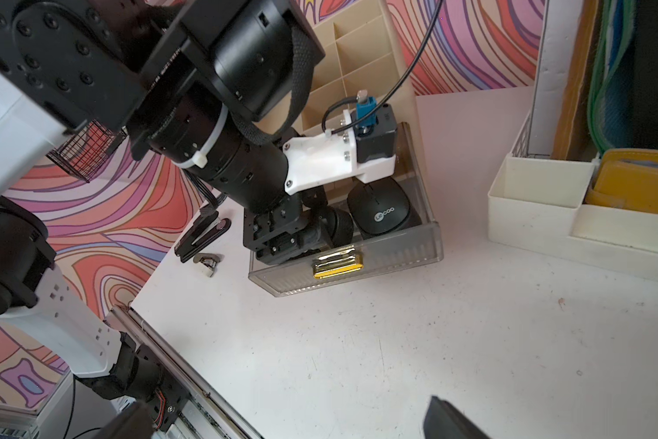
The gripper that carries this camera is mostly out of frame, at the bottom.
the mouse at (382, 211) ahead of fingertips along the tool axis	22.6 cm
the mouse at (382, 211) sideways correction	right 9.1 cm
